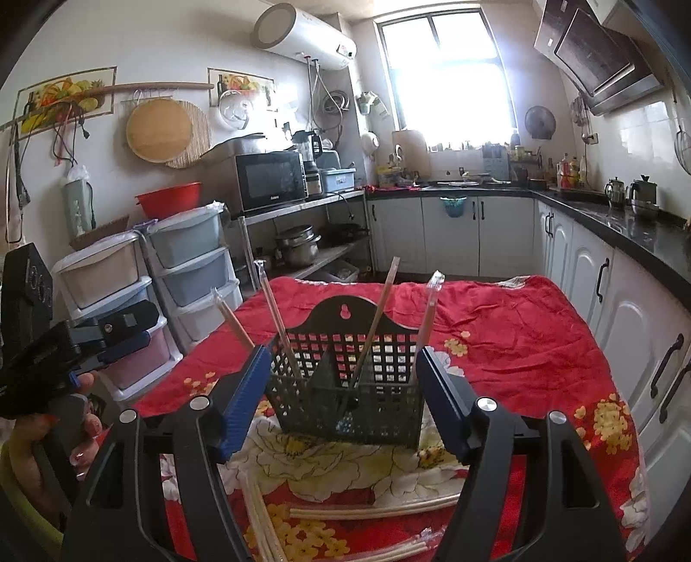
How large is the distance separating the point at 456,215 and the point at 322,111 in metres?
1.414

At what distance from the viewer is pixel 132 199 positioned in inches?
34.13

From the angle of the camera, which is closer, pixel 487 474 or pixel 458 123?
pixel 487 474

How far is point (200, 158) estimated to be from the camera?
1.105 meters

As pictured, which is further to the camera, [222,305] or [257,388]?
[222,305]

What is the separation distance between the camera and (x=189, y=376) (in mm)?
418

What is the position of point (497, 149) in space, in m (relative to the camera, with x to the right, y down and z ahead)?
(1.305, -1.144, 1.750)

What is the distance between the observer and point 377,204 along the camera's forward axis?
1.951 metres

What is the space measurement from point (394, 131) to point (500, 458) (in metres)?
2.579

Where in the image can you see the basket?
[346,381]

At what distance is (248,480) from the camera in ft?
0.753

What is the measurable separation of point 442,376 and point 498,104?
261.0 cm

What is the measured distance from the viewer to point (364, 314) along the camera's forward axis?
0.938 feet

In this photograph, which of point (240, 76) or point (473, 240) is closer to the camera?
point (240, 76)

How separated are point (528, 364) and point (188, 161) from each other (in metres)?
1.503

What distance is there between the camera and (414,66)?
6.053ft

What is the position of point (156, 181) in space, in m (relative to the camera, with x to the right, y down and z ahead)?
(-0.884, -0.489, 0.954)

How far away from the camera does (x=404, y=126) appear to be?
215.8cm
